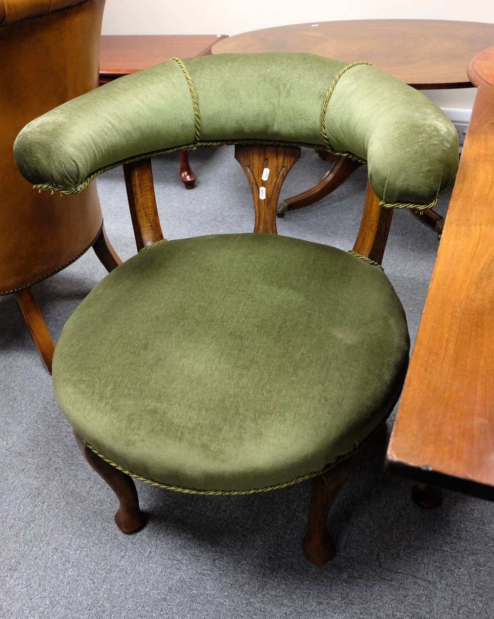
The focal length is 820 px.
- Is it the curved upholstered backrest seen at (249,118) or the round green seat cushion seen at (231,360) that's closer to the camera?
= round green seat cushion
- Work out how far the green upholstered chair seen at (223,294) is from the camera's viewpoint. Use m. Just the number.
= 1.25
- I'd like to know the width of the round green seat cushion seen at (231,360). Use m. Just the number.
= 0.50
